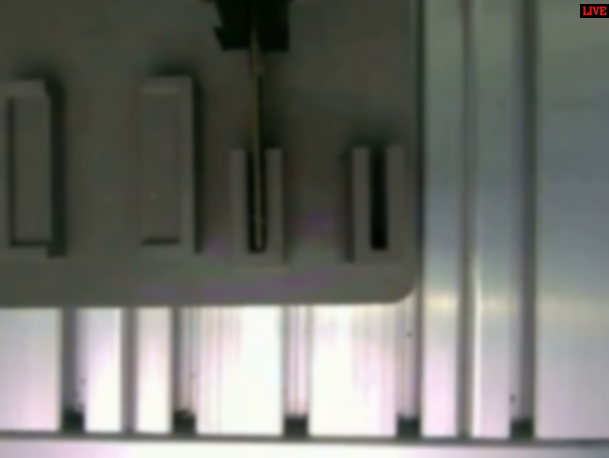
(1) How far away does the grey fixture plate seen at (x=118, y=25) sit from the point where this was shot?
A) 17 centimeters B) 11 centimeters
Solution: A
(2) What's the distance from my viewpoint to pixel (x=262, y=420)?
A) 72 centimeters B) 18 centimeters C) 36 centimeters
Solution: B
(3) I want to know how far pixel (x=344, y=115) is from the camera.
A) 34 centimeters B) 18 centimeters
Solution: B
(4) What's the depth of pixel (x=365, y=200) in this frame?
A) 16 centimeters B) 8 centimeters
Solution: A
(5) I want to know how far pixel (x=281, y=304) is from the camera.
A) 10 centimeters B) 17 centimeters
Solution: B
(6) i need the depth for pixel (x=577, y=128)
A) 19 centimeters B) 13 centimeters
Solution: A
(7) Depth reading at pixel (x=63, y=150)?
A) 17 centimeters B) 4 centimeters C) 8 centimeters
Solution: A
